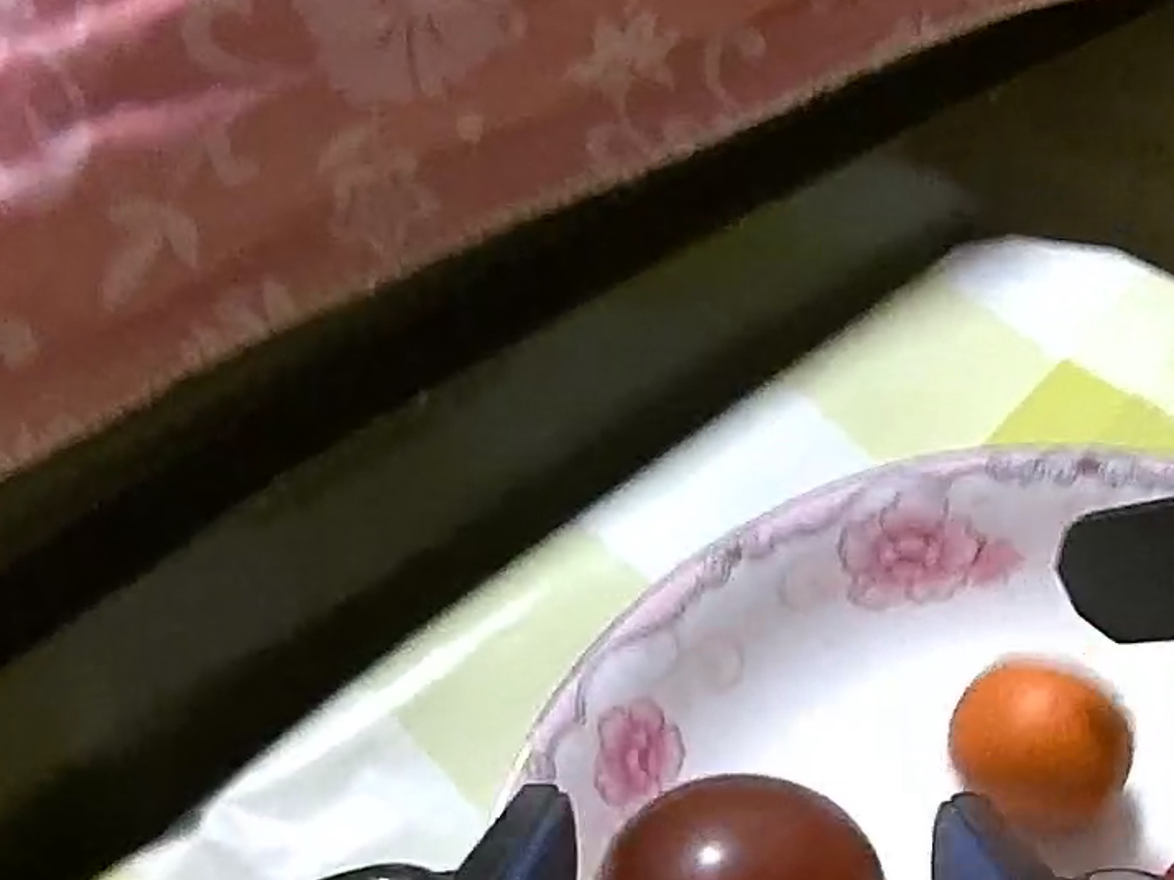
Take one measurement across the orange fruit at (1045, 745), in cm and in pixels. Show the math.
True span ≈ 3.2 cm
Edges: (968, 684), (1114, 800)
Span in the image = √((1114 − 968)² + (800 − 684)²) = 186 px
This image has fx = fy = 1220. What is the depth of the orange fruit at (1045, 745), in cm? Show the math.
Distance from the camera = focal length × true span ÷ span in the image = 1220 × 3.2 ÷ 186 = 21.0 cm
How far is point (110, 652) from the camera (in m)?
0.200
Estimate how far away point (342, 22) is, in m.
0.190
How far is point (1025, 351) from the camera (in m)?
0.283
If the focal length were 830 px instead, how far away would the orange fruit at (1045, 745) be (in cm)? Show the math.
Distance from the camera = focal length × true span ÷ span in the image = 830 × 3.2 ÷ 186 = 14.3 cm
